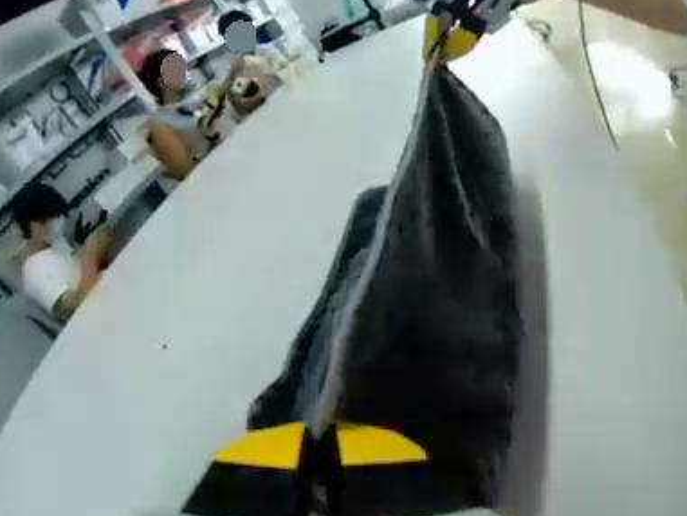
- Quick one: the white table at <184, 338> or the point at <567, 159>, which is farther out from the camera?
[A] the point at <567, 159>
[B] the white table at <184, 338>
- [B] the white table at <184, 338>
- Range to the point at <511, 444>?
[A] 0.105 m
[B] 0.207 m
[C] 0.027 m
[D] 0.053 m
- [B] 0.207 m
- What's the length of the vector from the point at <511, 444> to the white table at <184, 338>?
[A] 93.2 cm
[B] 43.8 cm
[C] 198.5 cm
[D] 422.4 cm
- [B] 43.8 cm
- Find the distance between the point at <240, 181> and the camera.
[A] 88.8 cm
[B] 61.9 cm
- [A] 88.8 cm
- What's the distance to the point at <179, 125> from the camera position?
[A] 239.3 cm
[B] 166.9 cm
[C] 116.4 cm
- [B] 166.9 cm
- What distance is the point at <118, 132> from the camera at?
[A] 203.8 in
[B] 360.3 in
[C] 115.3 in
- [C] 115.3 in
